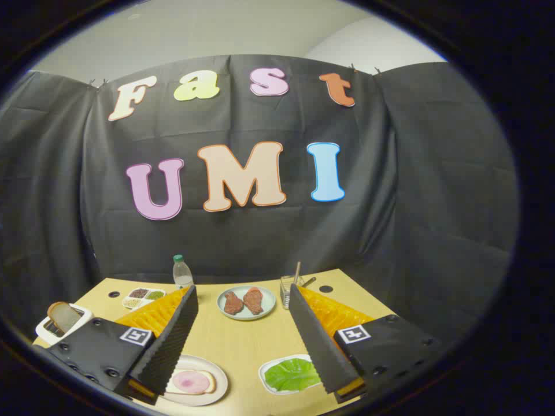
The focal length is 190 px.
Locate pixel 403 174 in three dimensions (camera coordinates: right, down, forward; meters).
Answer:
(0.747, -0.230, 0.918)

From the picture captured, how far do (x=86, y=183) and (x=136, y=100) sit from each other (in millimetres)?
602

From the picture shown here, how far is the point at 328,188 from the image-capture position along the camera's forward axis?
89.4cm

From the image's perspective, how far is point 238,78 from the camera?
0.77m

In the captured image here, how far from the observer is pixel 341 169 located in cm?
90.4

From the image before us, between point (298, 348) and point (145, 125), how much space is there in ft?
3.95

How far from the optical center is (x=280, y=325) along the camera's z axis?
0.48 meters

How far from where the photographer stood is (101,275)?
0.61m

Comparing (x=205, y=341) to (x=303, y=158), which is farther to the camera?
(x=303, y=158)

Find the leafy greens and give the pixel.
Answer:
(291, 374)

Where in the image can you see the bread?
(207,379)

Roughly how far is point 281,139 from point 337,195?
402 mm

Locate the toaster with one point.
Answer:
(61,325)

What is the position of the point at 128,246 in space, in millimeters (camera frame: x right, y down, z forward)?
(-736, 217, 712)

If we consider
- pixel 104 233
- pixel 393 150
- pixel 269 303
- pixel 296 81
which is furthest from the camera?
pixel 393 150

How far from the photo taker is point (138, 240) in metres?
0.73

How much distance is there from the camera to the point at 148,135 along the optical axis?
0.70 m

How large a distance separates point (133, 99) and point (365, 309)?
5.196 feet

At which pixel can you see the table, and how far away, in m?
[237, 341], 0.394 m

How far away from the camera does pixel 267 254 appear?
2.835ft

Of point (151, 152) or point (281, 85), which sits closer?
point (151, 152)
